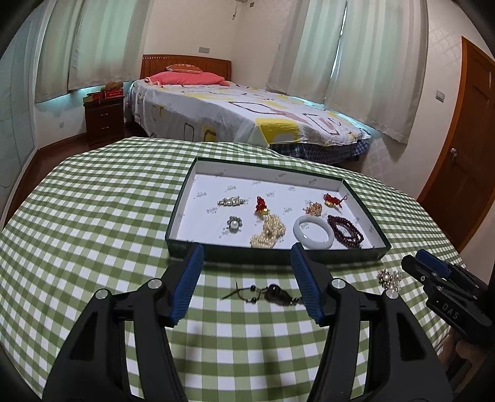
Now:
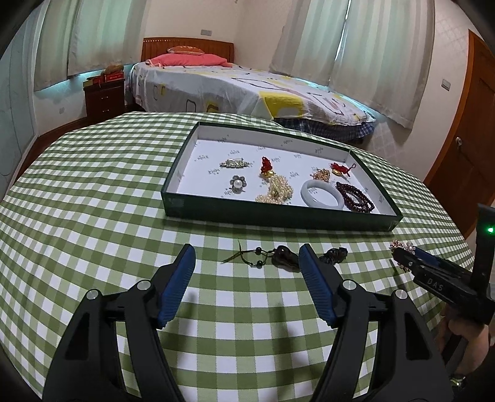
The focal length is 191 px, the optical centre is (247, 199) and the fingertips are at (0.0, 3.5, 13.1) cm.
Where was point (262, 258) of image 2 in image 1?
[256, 294]
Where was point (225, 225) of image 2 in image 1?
[223, 265]
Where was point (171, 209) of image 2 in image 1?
[174, 249]
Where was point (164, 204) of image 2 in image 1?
[167, 244]
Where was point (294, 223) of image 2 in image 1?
[285, 260]
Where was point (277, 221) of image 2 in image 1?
[270, 259]
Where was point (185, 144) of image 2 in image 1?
[185, 183]
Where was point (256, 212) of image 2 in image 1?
[251, 252]
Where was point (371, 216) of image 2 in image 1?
[359, 251]
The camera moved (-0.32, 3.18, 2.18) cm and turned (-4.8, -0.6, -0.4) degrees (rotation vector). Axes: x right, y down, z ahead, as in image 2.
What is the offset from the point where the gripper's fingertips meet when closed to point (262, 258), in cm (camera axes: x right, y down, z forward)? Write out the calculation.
Same point in image 1: (256, 294)
Lens distortion: too large to triangulate
Estimated depth ≈ 17.9 cm
Right of the camera ≈ 1.4 cm
Down from the camera ≈ 5.7 cm
From the fingertips = (right, down, depth) − fingertips = (1.4, 5.7, 17.9) − (0.0, 3.5, 13.1) = (1.4, 2.2, 4.8) cm
Between the fingers? no
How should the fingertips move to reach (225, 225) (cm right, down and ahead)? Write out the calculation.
Same point in image 1: (223, 265)
Lens distortion: too large to triangulate
Estimated depth ≈ 20.2 cm
Right of the camera = (x − centre x) × depth ÷ focal length = (225 − 247) × 20.2 ÷ 191 = -2.3 cm
Down from the camera = (y − centre y) × depth ÷ focal length = (225 − 199) × 20.2 ÷ 191 = 2.7 cm
From the fingertips = (right, down, depth) − fingertips = (-2.3, 2.7, 20.2) − (0.0, 3.5, 13.1) = (-2.3, -0.8, 7.1) cm
Between the fingers? no
